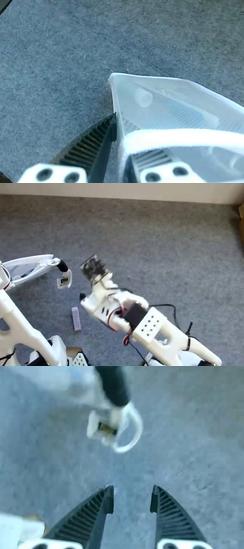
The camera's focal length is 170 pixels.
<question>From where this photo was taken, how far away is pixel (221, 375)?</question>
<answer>31.6 centimeters</answer>
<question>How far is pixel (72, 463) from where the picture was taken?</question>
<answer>27.2 centimeters</answer>
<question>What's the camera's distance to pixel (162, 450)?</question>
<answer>26.5 centimeters</answer>
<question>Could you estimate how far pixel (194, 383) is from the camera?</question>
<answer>31.4 centimeters</answer>
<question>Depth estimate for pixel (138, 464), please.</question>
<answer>26.0 centimeters</answer>
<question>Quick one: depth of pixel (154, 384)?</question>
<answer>32.3 centimeters</answer>
